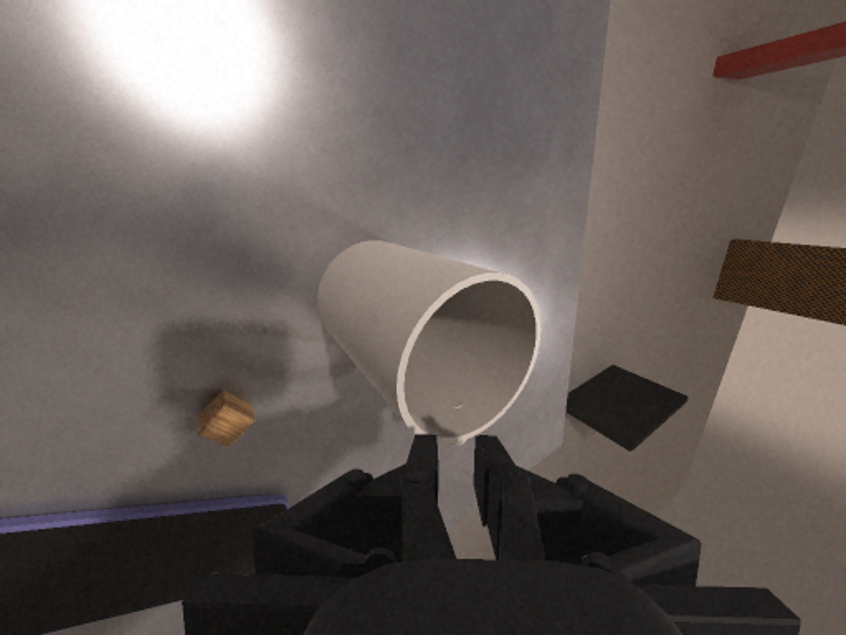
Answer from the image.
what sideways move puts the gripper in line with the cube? 4.7 inches to the left.
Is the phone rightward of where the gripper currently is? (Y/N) N.
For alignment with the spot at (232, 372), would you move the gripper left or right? Left.
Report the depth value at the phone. 6.8 inches.
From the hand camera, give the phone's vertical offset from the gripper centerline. 3.7 inches down.
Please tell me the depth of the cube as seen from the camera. 6.6 inches.
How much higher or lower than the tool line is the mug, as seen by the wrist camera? 0.8 inches up.
